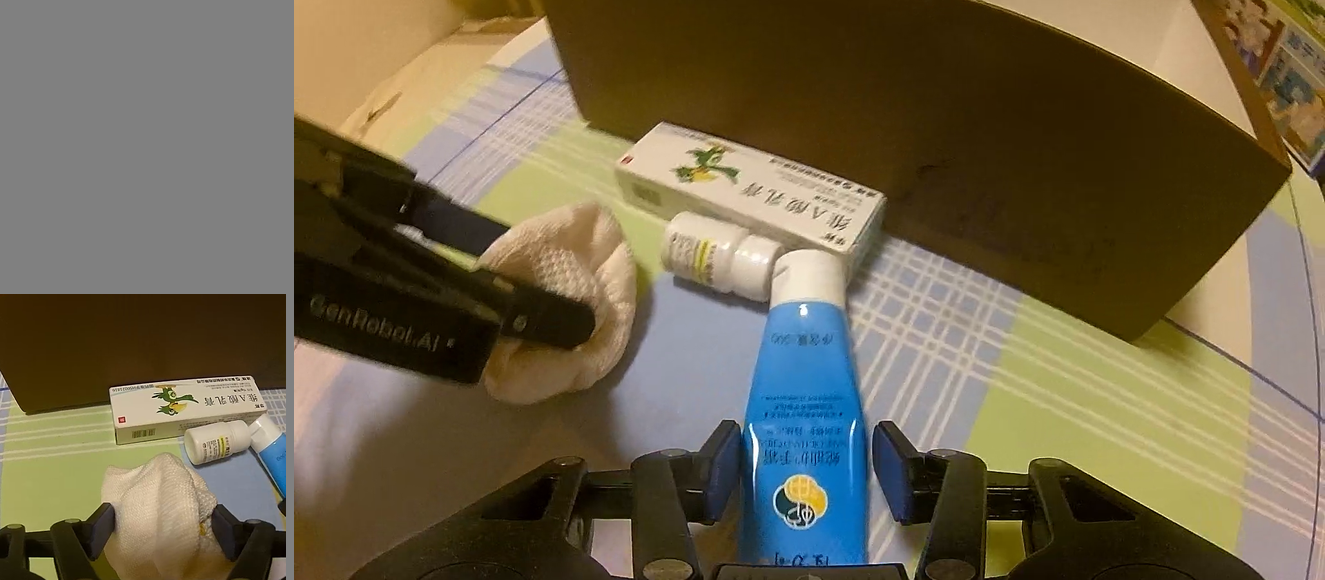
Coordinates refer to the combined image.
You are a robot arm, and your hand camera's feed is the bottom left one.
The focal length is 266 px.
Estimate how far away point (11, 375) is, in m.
0.164
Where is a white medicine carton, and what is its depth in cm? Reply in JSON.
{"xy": [185, 412], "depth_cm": 19.8}
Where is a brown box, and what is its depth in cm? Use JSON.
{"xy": [178, 337], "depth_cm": 17.0}
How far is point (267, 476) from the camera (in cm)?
20.9
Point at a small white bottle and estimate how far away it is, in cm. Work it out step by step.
Location: (215, 442)
Edge pixels: (185, 448), (250, 433)
Size in the image = √((250 − 185)² + (448 − 433)²) = 67 px
Actual size ≈ 5.2 cm
Depth = focal length × actual size / size in the image = 266 × 5.2 / 67 = 20.6 cm
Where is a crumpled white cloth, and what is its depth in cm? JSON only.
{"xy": [156, 490], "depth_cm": 14.2}
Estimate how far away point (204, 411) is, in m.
0.200
